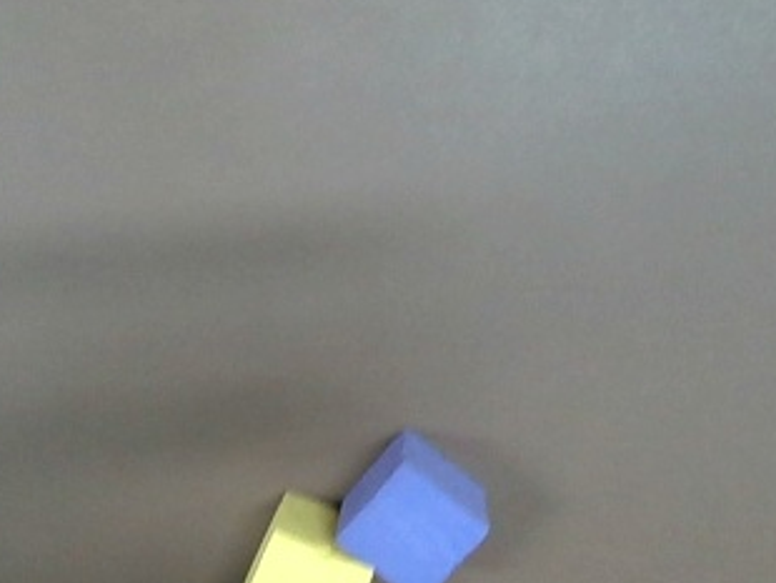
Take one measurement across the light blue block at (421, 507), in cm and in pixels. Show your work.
Physical span ≈ 7.0 cm
Edges: (373, 565), (456, 468)
Span in the image = √((456 - 373)² + (565 - 468)²) = 128 px
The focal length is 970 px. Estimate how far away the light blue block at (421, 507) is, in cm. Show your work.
Depth = focal length · physical span / span in the image = 970 · 7.0 / 128 = 53.0 cm
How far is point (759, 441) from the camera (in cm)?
54.8
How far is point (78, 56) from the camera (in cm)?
52.6
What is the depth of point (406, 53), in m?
0.515
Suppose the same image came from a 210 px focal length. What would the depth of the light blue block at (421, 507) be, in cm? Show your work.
Depth = focal length · physical span / span in the image = 210 · 7.0 / 128 = 11.5 cm
